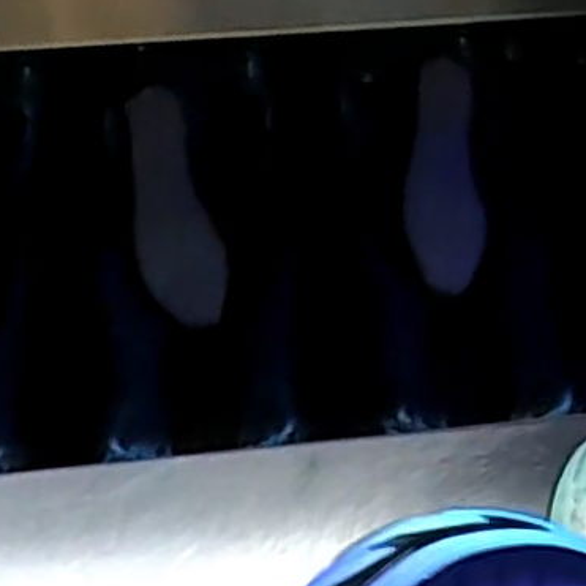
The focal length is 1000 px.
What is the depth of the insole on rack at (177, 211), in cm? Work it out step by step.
Opposite edges: (133, 96), (204, 327)
Physical span ≈ 17.8 cm
Span in pixels = sqrt((204 - 133)^2 + (327 - 96)^2) = 242 px
Depth = focal length * physical span / span in pixels = 1000 * 17.8 / 242 = 73.6 cm
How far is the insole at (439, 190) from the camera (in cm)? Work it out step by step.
Opposite edges: (429, 61), (453, 295)
Physical span ≈ 17.9 cm
Span in pixels = sqrt((453 - 429)^2 + (295 - 61)^2) = 235 px
Depth = focal length * physical span / span in pixels = 1000 * 17.9 / 235 = 76.2 cm
